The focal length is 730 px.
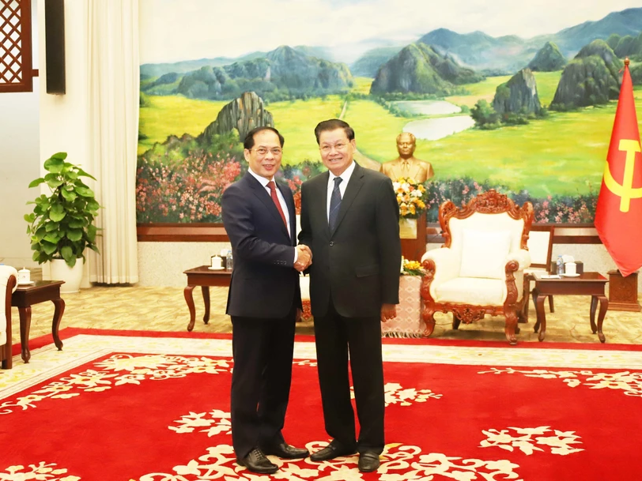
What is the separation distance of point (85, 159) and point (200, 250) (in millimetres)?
1813

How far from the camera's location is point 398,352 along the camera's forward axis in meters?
5.29

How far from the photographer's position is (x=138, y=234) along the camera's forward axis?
944 centimetres

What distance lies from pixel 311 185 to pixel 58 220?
6.02 metres

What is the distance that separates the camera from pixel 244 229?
2.92 metres

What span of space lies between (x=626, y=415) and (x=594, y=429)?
1.09ft

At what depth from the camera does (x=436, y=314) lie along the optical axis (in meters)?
7.04

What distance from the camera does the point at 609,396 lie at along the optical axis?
4.06 meters

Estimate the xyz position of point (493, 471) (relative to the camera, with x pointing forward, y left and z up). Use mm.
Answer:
(2928, -695, -929)

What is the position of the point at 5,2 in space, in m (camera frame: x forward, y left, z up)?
(8.58, 3.69, 2.78)

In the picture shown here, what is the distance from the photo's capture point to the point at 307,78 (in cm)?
921

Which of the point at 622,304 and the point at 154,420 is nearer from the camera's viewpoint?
the point at 154,420

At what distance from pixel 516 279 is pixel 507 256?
0.21 metres

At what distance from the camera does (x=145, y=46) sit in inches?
374

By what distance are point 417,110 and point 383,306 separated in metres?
6.28

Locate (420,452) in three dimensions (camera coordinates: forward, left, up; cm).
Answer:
(318, -43, -92)

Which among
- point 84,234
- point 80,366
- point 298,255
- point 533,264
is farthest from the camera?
point 84,234

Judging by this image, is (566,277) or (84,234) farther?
(84,234)

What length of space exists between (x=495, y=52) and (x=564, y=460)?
6.60 meters

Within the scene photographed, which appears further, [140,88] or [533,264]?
[140,88]

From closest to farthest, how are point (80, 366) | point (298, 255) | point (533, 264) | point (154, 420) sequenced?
1. point (298, 255)
2. point (154, 420)
3. point (80, 366)
4. point (533, 264)

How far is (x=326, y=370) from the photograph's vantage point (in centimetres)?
307

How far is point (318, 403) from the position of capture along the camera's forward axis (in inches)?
155
